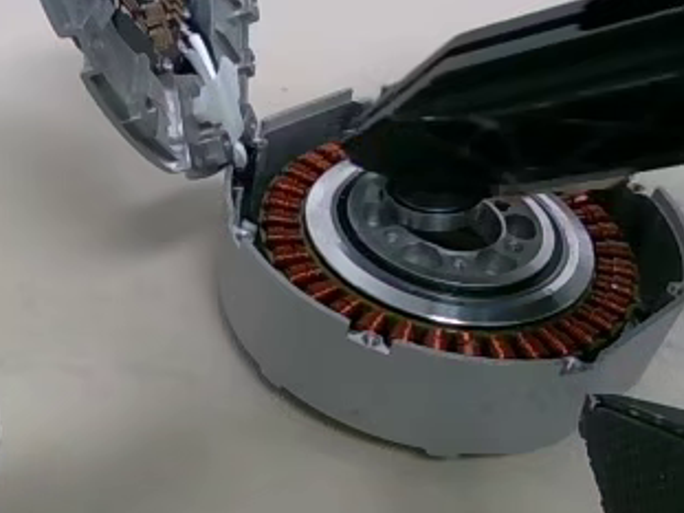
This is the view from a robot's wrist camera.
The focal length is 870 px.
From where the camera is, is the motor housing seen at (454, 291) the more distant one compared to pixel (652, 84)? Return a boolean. true
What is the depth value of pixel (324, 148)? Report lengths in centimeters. 20.4
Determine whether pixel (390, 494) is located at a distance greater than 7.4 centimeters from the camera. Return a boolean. true
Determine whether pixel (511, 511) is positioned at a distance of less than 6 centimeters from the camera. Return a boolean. false
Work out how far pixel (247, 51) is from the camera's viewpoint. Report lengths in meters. 0.199
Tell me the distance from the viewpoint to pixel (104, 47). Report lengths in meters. 0.143
